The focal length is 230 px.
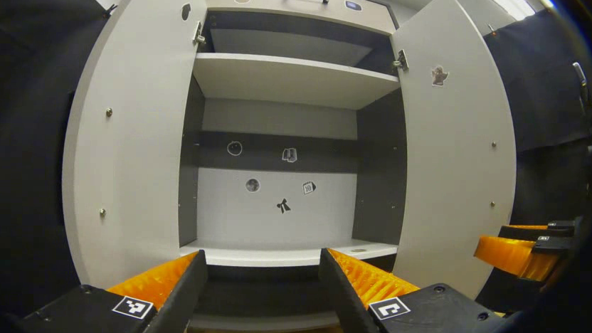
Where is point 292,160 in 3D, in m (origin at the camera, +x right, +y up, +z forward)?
(-0.011, 0.019, 0.629)

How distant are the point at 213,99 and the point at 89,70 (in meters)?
0.493

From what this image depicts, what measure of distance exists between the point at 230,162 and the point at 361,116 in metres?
0.404

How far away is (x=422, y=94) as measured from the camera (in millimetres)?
362

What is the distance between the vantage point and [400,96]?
44.3cm

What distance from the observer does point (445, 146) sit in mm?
319

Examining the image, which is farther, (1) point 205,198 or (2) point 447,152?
(1) point 205,198

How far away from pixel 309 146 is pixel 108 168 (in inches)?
21.16

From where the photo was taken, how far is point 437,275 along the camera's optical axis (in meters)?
0.295

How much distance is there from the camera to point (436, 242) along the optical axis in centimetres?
32.0

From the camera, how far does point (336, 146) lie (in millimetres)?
659

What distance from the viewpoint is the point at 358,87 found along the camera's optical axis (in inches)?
18.72

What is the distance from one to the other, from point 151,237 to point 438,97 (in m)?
0.497

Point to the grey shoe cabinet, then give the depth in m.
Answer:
[301, 2], 0.380 m

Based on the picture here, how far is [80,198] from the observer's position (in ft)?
0.334

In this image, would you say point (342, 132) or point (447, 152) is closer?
point (447, 152)

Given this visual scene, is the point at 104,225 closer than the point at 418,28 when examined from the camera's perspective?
Yes

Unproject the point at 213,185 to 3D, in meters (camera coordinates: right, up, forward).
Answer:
(-0.221, -0.059, 0.579)
